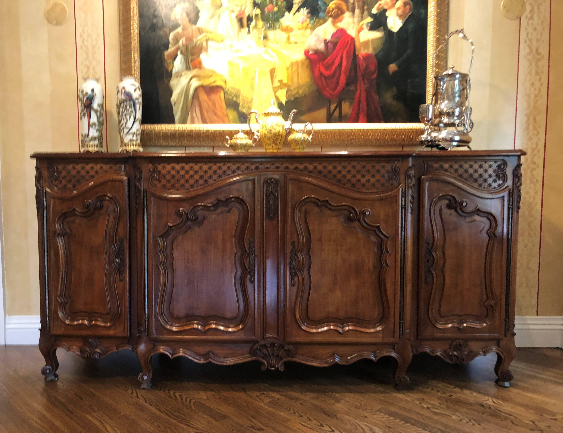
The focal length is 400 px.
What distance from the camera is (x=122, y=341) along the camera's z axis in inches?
74.2

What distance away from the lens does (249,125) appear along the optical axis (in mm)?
2117

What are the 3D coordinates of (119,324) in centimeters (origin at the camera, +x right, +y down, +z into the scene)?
(-76, 51, 186)

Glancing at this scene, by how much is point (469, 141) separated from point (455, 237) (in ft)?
1.77

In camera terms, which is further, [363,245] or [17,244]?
[17,244]

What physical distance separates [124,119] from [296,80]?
1.00 metres

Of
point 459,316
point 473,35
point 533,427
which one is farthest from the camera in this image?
point 473,35

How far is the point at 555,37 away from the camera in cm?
232

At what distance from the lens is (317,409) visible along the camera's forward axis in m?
1.70

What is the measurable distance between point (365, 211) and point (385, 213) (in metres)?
0.09

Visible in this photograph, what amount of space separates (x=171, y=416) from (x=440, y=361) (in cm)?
146

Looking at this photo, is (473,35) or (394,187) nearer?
(394,187)

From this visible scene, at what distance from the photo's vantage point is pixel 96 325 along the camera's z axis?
1873mm

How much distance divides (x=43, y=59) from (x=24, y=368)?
5.79 ft

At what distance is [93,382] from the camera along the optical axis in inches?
76.9

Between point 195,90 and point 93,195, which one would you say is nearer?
point 93,195

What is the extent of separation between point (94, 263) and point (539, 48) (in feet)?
8.89

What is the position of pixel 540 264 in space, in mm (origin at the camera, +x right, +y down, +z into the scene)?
(1574, 291, 2420)

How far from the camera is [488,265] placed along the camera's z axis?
185 centimetres

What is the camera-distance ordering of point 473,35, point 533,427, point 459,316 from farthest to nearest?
point 473,35
point 459,316
point 533,427

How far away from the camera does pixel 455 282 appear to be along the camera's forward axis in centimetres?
186

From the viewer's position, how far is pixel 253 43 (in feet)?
7.62

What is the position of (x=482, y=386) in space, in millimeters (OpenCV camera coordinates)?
(971, 819, 1920)
